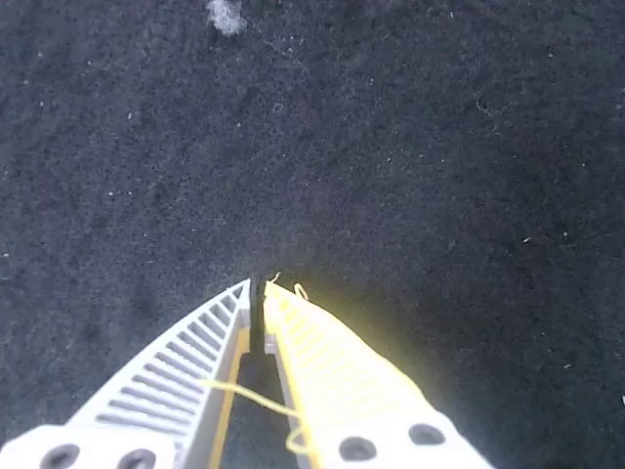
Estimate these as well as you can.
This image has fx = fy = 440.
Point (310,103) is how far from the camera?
around 5.7 inches

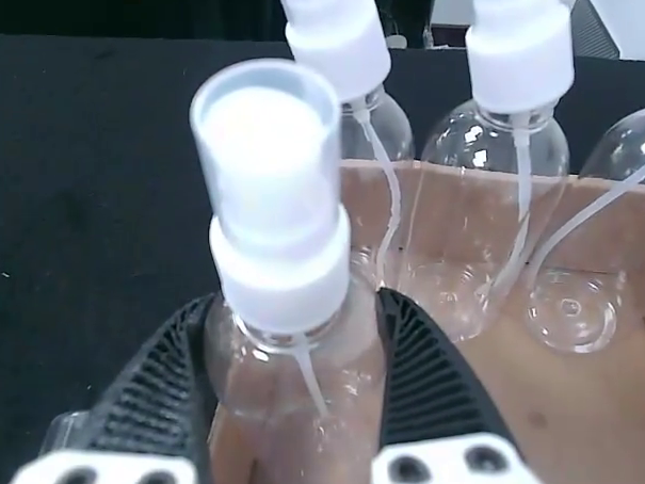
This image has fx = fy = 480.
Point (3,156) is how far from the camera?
around 10.0 inches

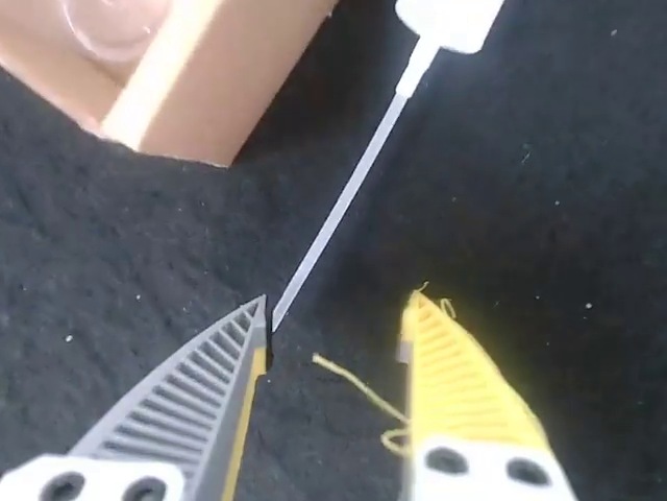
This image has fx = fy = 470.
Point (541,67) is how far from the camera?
around 5.3 inches

